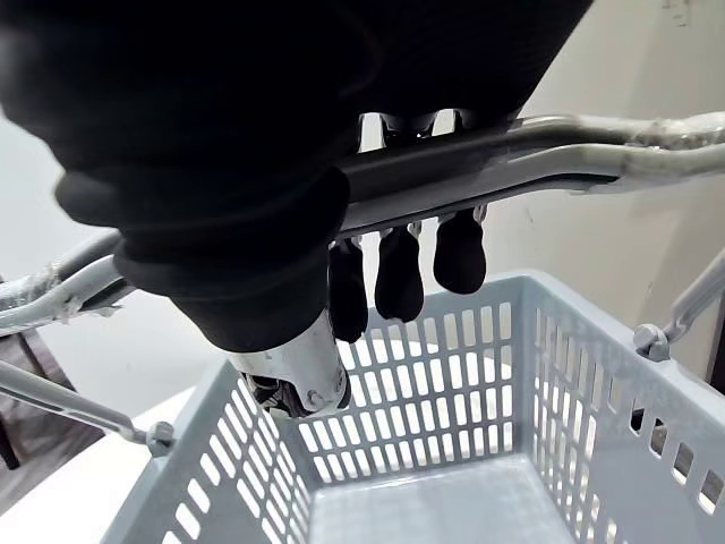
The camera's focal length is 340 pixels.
Q: Point (568, 175) to point (400, 151), how far (centimetres)? Number only.
A: 4.9
Q: Give me the depth of point (443, 490). I need it in centimetres. Number only.
A: 32.1
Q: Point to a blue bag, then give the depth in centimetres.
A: not visible
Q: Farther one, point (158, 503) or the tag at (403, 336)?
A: can't see any tag
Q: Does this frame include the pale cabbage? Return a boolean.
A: false
Q: The handle bars at (544, 152) and point (144, 384): which one is nearer to the camera?
A: handle bars at (544, 152)
